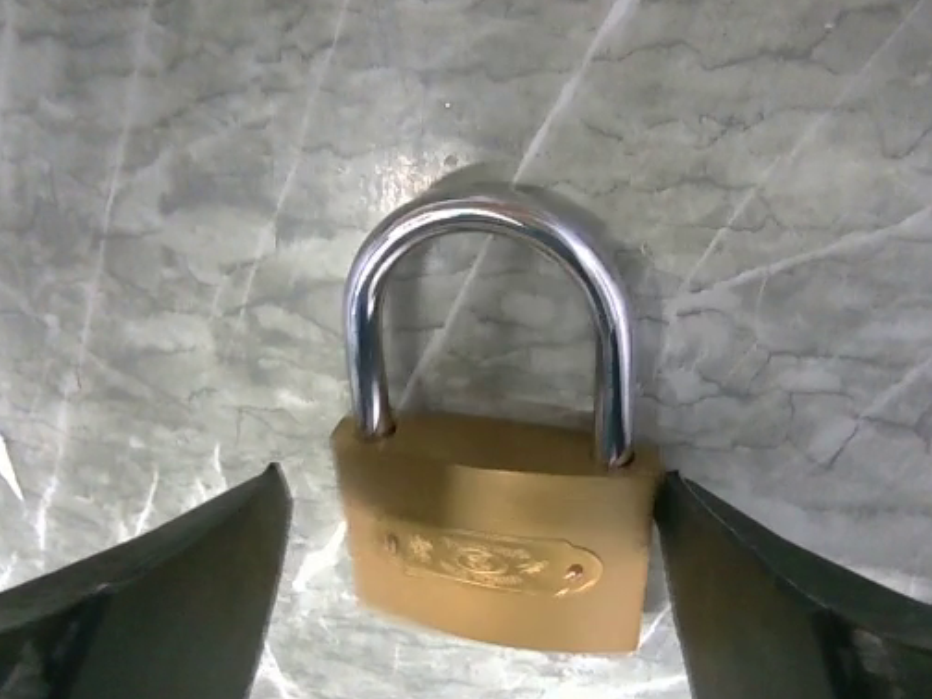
In reality, the brass padlock @ (498, 531) is 0.056 meters wide.
Judging from the image, the brass padlock @ (498, 531) is about 0.090 meters long.
The z-distance from the camera to the steel shackle @ (503, 209) is 0.124 meters.
